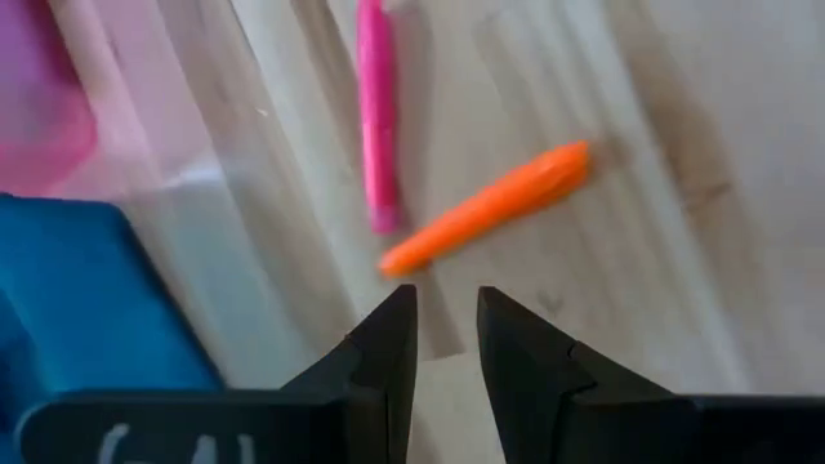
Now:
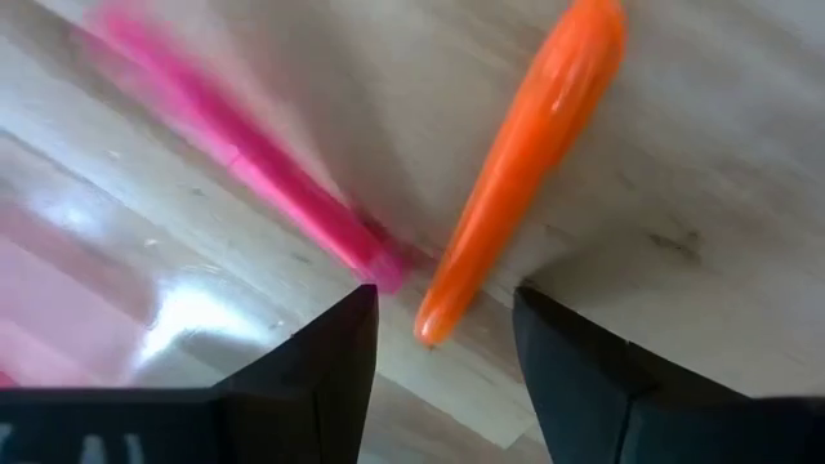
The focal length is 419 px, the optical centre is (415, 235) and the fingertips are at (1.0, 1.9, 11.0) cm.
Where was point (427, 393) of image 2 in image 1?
[359, 304]
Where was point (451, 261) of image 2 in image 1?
[426, 233]
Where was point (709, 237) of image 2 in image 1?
[568, 310]
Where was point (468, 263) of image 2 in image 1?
[434, 240]
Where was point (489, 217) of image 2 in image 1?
[462, 223]
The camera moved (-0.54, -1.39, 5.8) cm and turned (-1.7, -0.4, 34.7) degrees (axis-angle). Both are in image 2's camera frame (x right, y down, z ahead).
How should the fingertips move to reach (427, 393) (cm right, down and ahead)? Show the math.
Match in image 1: (359, 304)
Lens distortion: small
Corrected for the turn = (359, 304) rotated by (1.7, 0.4, -34.7) degrees = (407, 311)
Shift in y = 311 - 393 = -82 px
Pixels from centre = 311 - 235 = 76 px
Depth = (focal length * move down - pixels from centre * move ahead) / shift = (419 * (-1.39) - 76 * 5.8) / (-82) = (-582.41 - 440.8) / (-82) = -1023.21 / (-82) = 12.5 cm
Right of the camera = (x - centre x) * depth / focal length = (427 - 415) * 12.5 / 419 = 0.4 cm
Down from the camera = (y - centre y) * depth / focal length = (393 - 235) * 12.5 / 419 = 4.7 cm
From the fingertips = (right, down, depth) - fingertips = (0.4, 4.7, 12.5) - (1.0, 1.9, 11.0) = (-0.6, 2.8, 1.5) cm
Between the fingers? no
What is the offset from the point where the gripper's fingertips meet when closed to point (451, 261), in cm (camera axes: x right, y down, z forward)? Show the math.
Match in image 1: (426, 233)
Lens distortion: small
Corrected for the turn = (426, 233) rotated by (1.7, 0.4, -34.7) degrees = (422, 215)
Shift in y = 215 - 261 = -46 px
Pixels from centre = 215 - 235 = -20 px
Depth = (focal length * move down - pixels from centre * move ahead) / shift = (419 * (-1.39) - (-20) * 5.8) / (-46) = (-582.41 - (-116)) / (-46) = -466.41 / (-46) = 10.1 cm
Right of the camera = (x - centre x) * depth / focal length = (451 - 415) * 10.1 / 419 = 0.9 cm
Down from the camera = (y - centre y) * depth / focal length = (261 - 235) * 10.1 / 419 = 0.6 cm
From the fingertips = (right, down, depth) - fingertips = (0.9, 0.6, 10.1) - (1.0, 1.9, 11.0) = (-0.1, -1.3, -0.9) cm
Between the fingers? maybe
